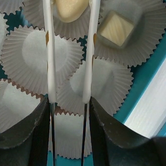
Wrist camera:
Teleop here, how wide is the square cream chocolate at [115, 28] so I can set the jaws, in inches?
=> 1.0 in.
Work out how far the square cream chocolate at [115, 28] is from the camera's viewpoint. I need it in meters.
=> 0.179 m.
